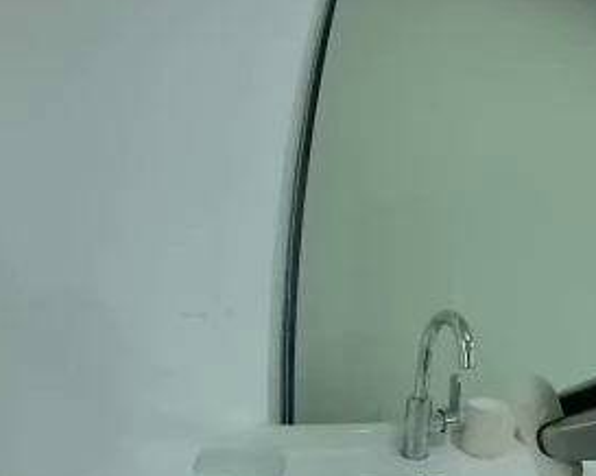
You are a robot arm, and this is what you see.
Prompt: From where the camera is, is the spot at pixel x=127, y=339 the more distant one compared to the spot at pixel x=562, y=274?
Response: No

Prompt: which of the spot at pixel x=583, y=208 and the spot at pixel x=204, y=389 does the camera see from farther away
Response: spot at pixel x=583, y=208

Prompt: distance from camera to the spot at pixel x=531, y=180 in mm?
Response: 743

